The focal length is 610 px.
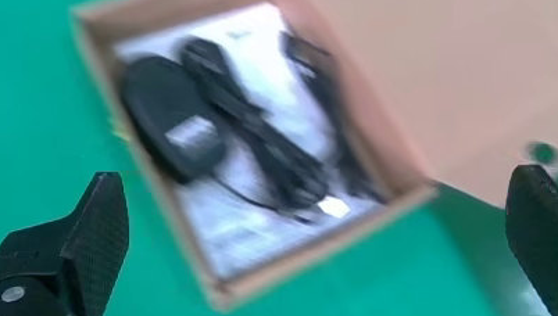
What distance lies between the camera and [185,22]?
0.522 m

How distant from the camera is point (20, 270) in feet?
0.348

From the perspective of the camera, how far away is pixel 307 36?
523mm

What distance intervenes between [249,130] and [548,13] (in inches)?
11.36

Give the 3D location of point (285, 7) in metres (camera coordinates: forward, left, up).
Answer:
(0.535, -0.005, 0.133)

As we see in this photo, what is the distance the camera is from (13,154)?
17.76 inches

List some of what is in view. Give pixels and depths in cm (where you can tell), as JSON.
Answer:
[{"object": "cable", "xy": [263, 133]}, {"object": "mouse", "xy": [172, 114], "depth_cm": 44.7}]

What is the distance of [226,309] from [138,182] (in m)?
0.118

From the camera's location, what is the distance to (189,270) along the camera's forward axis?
44.4cm

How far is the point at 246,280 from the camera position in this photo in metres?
0.432

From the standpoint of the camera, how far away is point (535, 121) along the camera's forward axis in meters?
0.480

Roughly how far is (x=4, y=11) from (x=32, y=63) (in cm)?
5.5

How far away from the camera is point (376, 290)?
0.470 meters

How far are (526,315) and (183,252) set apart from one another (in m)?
0.282

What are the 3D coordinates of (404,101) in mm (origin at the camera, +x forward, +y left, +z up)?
(476, -98, 44)
